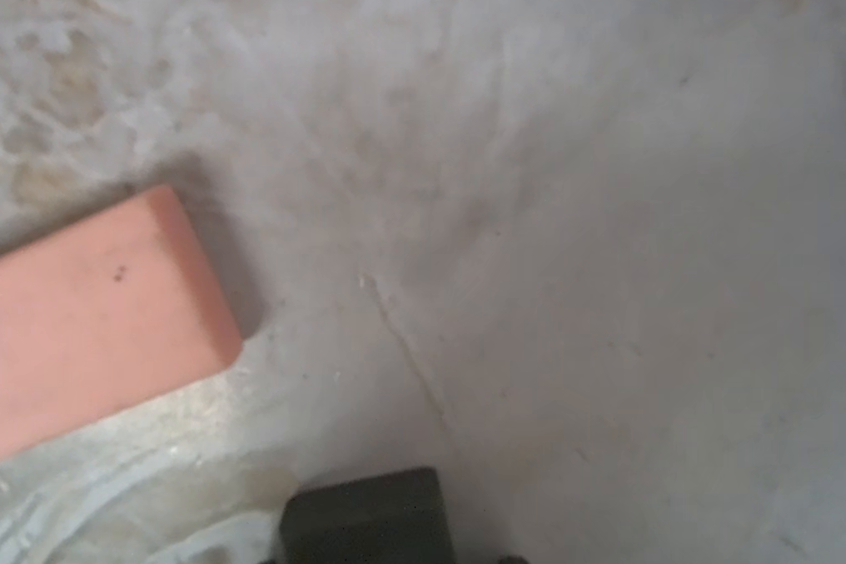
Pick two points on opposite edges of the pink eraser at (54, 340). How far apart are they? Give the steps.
Real span ≈ 2.4 cm
Edges: (15, 251), (91, 422)
Span in the image = √((91 - 15)² + (422 - 251)²) = 187 px
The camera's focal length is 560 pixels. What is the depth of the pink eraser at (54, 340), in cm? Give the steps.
Depth = focal length × real span / span in the image = 560 × 2.4 / 187 = 7.2 cm
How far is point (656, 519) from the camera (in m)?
0.094
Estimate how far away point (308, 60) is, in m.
0.077
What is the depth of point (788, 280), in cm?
8.4
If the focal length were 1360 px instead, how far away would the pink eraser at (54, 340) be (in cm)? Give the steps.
Depth = focal length × real span / span in the image = 1360 × 2.4 / 187 = 17.5 cm
